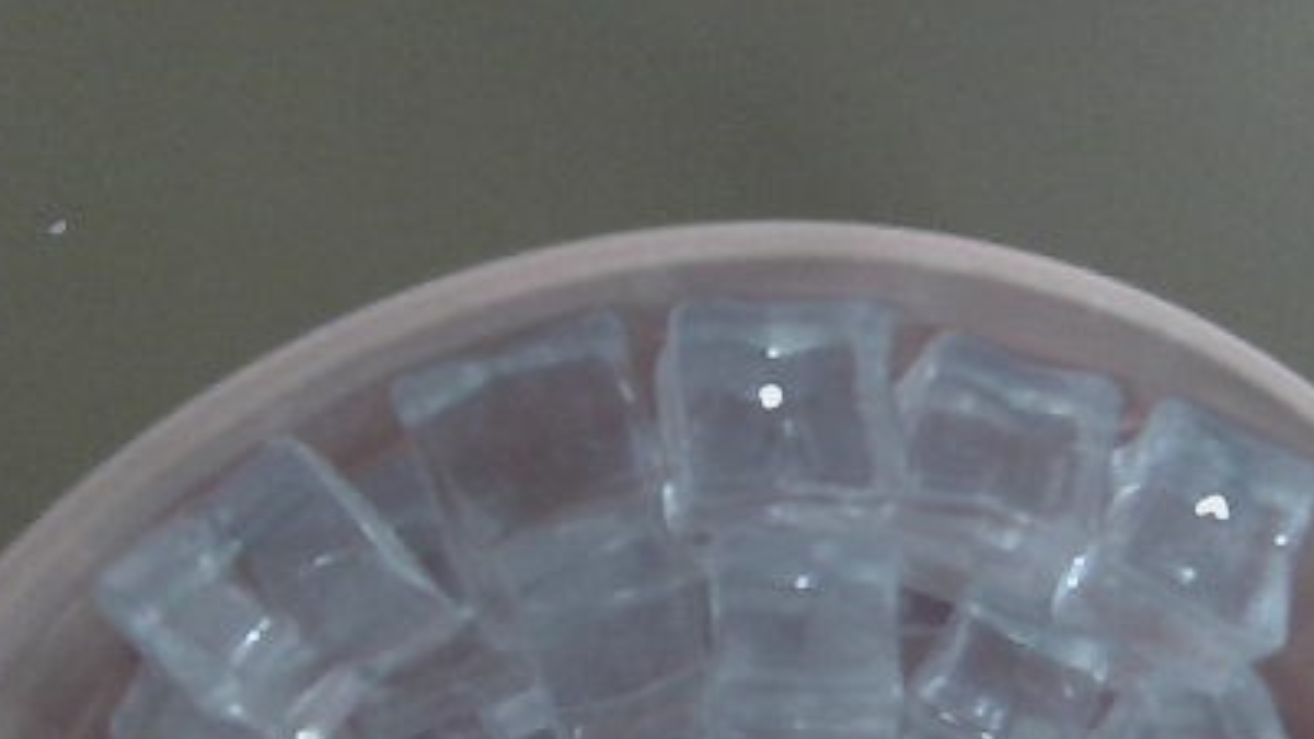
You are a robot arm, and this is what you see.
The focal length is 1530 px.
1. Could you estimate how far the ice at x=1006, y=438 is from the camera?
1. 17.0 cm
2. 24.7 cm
1. 17.0 cm
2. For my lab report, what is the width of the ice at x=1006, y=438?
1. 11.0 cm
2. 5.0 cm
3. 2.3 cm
3. 2.3 cm
